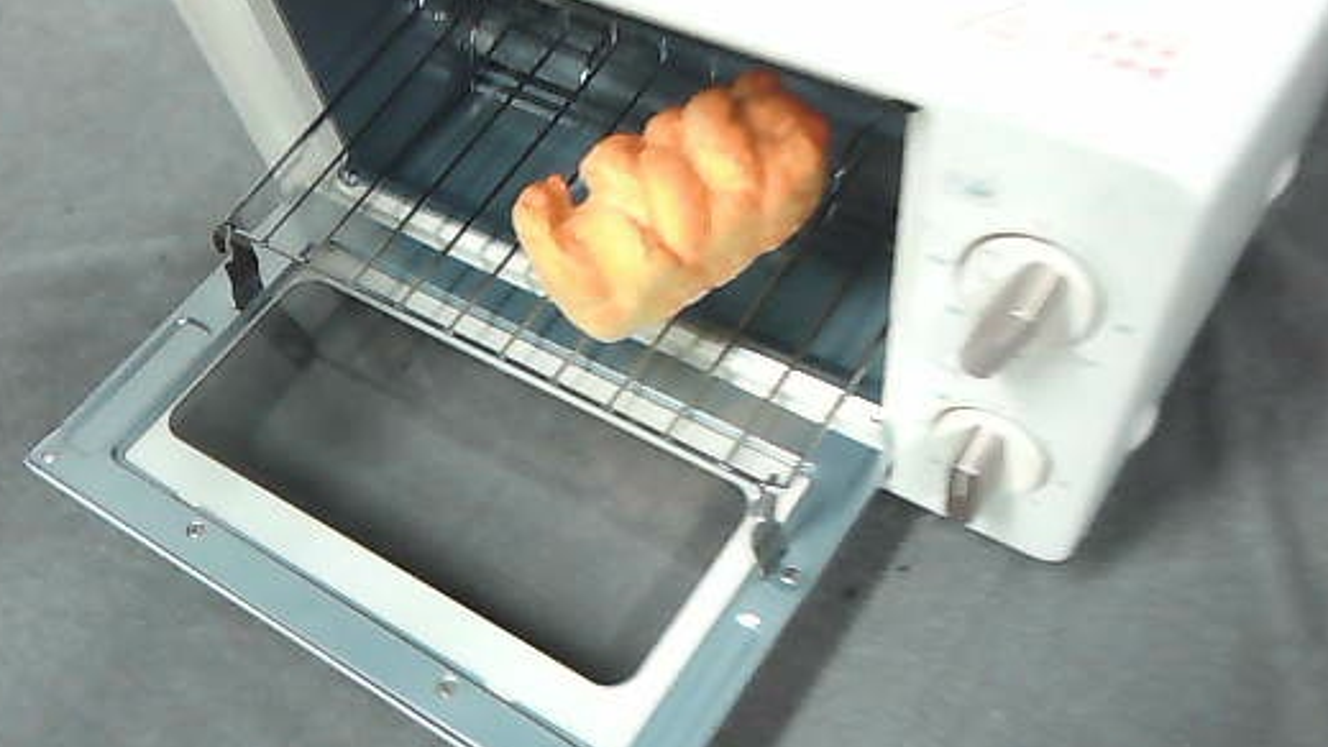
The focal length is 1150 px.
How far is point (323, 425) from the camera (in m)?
0.49
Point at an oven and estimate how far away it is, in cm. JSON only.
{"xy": [533, 528], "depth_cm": 45.6}
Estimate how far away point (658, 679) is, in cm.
37.6
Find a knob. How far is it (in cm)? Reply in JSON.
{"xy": [1029, 292], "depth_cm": 27.3}
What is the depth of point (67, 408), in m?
0.52
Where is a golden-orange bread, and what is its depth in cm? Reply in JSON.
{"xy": [694, 195], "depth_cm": 35.9}
